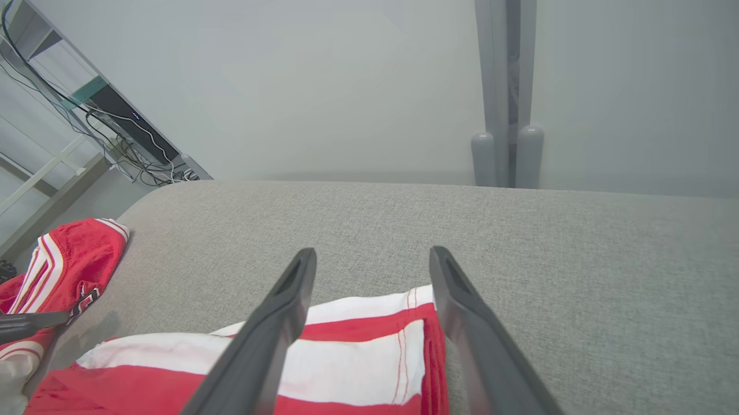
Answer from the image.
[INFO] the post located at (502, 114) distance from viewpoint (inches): 18
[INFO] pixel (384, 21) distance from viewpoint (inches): 16
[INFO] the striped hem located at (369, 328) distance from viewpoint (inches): 8
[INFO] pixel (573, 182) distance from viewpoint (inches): 20
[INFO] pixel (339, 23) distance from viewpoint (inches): 17
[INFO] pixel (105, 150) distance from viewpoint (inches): 54
